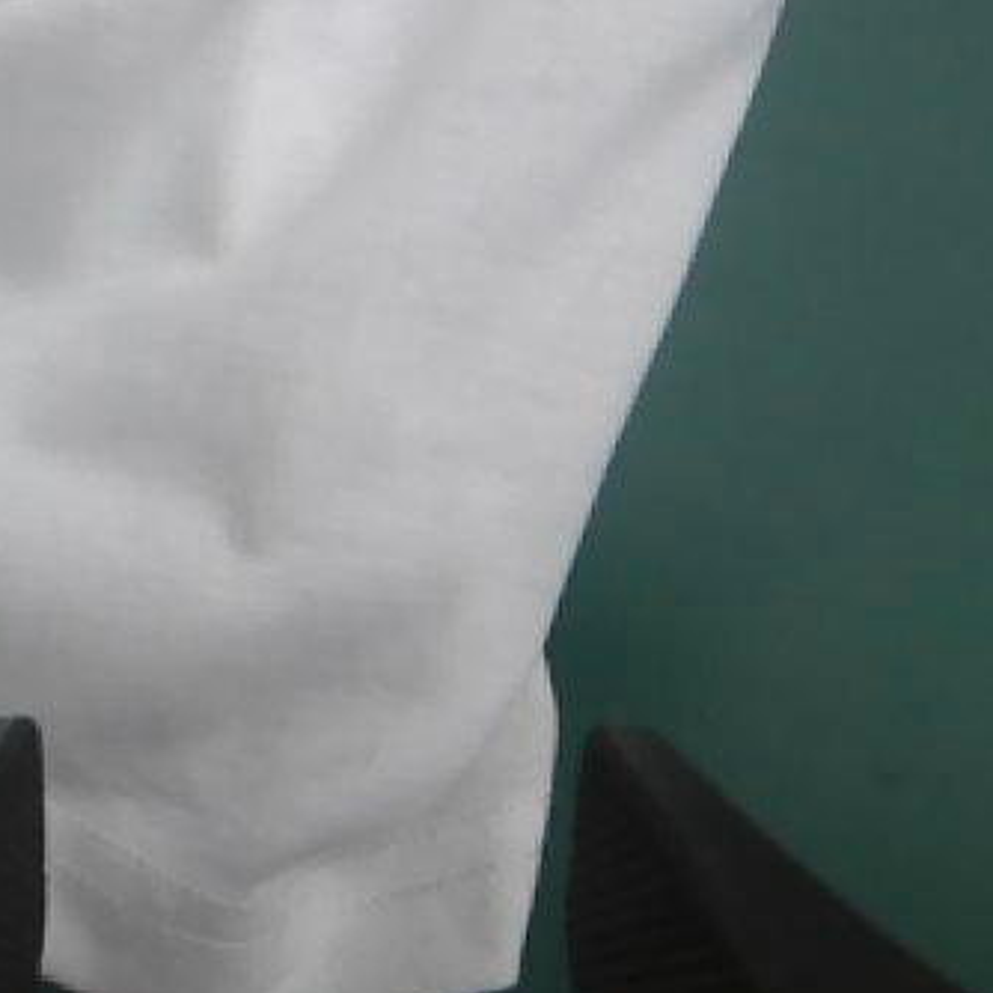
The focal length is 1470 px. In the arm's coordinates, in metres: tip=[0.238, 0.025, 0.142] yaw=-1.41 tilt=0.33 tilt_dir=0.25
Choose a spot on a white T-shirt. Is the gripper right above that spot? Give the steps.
White T-shirt: pixel (66, 260)
Where the gripper would land: (315, 683)
Gap right in the picture ≈ -0.033 m
Gap up in the picture ≈ 0.053 m
Picture right, in the arm's axes = (cos(yaw), sin(yaw)) = (cos(-1.41), sin(-1.41)) = (0.160, -0.987)
Picture up, in the arm's axes = (-sin(yaw), cos(yaw)) = (0.987, 0.160)
Move = gap right × picture right + gap up × picture up = -0.033 × (0.160, -0.987) + 0.053 × (0.987, 0.160) = (0.047, 0.041) m
Target = tip + move = (0.238, 0.025) + (0.047, 0.041) = (0.285, 0.066) m
Length of the move = √(0.047² + 0.041²) = 0.062 m
Lined up (within 0.02 m)? 0.062 ≥ 0.02, so no
